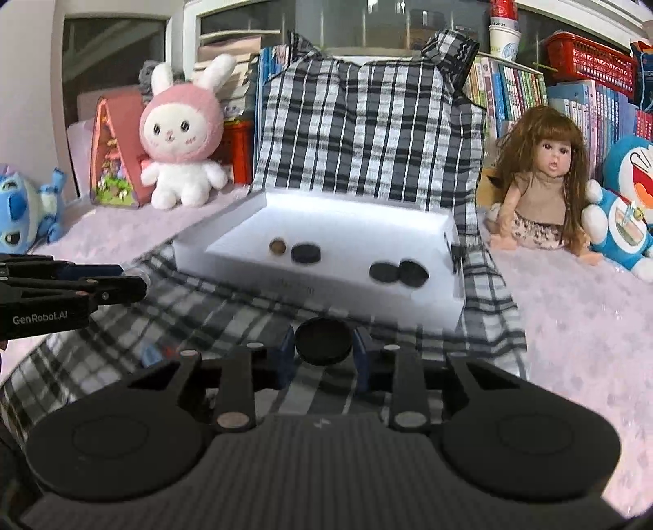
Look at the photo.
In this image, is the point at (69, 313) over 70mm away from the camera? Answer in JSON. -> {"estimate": true}
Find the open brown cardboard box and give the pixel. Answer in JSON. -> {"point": null}
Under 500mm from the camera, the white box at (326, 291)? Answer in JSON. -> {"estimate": true}
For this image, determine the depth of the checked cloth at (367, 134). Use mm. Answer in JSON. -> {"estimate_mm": 485}
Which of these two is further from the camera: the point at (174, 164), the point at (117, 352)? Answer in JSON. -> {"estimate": "point at (174, 164)"}
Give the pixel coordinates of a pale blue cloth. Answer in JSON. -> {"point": null}
